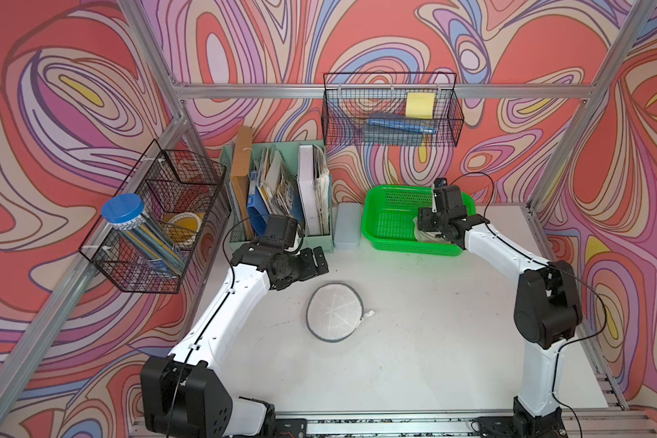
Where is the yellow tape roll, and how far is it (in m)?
(183, 228), 0.713 m
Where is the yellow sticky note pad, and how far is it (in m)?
(419, 105), 0.905 m
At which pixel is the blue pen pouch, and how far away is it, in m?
(391, 122), 0.892 m
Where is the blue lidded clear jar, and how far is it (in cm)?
(126, 213), 57.8 cm
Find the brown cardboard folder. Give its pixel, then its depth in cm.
(242, 166), 85.8 cm
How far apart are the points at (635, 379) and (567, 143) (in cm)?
69.7
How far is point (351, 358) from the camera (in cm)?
86.7
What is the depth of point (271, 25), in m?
0.810
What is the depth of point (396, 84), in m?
0.921
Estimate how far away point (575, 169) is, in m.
1.030
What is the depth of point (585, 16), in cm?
78.9
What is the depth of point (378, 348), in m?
0.882
